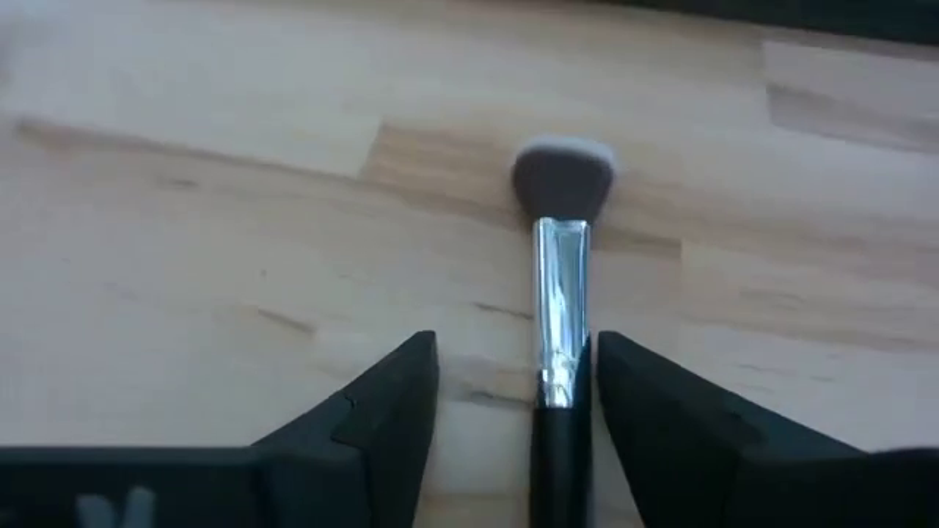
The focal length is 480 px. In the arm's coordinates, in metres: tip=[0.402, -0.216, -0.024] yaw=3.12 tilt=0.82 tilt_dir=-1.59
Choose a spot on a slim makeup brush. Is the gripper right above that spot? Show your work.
Slim makeup brush: at (556, 295)
Spot straight below the gripper: (517, 346)
Error right in the picture ≈ 0.006 m
Error up in the picture ≈ 0.005 m
Picture right, in the arm's axes = (cos(yaw), sin(yaw)) = (cos(3.12), sin(3.12)) = (-1.000, 0.022)
Picture up, in the arm's axes = (-sin(yaw), cos(yaw)) = (-0.022, -1.000)
Move = error right * picture right + error up * picture up = 0.006 * (-1.000, 0.022) + 0.005 * (-0.022, -1.000) = (-0.006, -0.005) m
Goal = tip + move = (0.402, -0.216) + (-0.006, -0.005) = (0.396, -0.221) m
Length of the move = sqrt((-0.006)^2 + (-0.005)^2) = 0.008 m
Lined up (within 0.02 m)? 0.008 < 0.02, so yes
